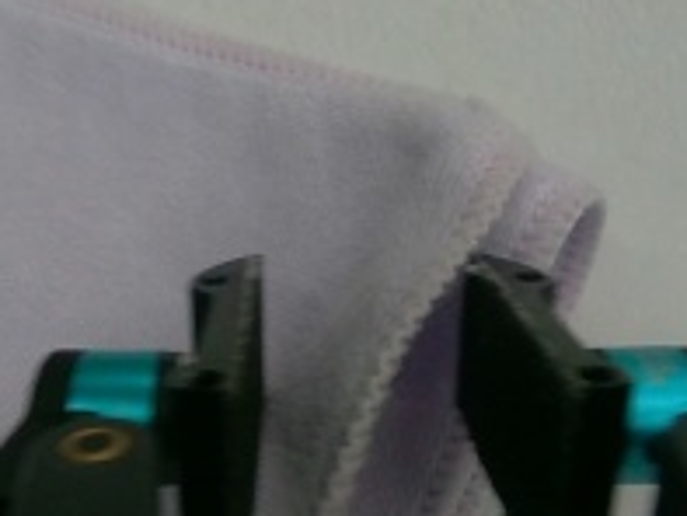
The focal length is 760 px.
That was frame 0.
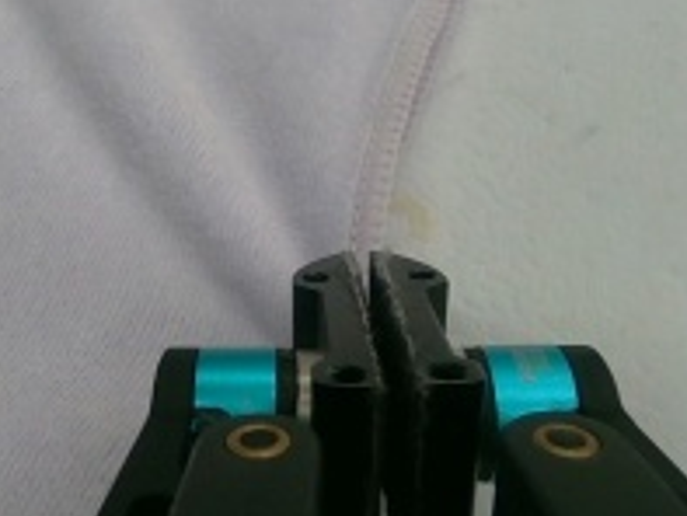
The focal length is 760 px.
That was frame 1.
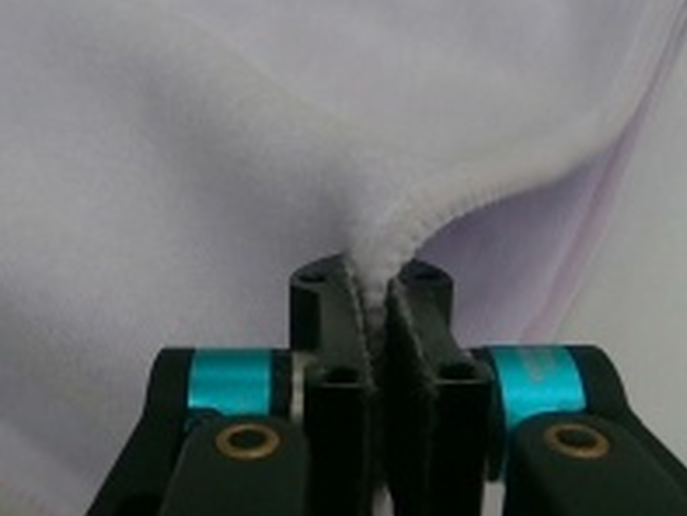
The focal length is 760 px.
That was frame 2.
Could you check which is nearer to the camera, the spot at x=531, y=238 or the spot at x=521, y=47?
the spot at x=531, y=238
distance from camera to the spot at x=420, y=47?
21.2 cm
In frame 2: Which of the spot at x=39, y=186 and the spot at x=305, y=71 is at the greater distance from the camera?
the spot at x=305, y=71
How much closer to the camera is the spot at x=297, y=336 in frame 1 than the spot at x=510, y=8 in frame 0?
6.7 cm
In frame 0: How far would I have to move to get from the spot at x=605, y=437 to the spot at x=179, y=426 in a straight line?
4.0 cm
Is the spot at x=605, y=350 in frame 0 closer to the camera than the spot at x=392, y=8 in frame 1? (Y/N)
Y
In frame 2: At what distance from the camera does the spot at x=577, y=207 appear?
17.8 cm
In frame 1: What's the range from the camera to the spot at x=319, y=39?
15.8 cm
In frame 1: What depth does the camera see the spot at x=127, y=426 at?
11.3 cm
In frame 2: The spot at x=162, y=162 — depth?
17.3 cm
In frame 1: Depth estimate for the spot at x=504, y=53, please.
15.5 cm
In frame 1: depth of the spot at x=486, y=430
8.0 cm
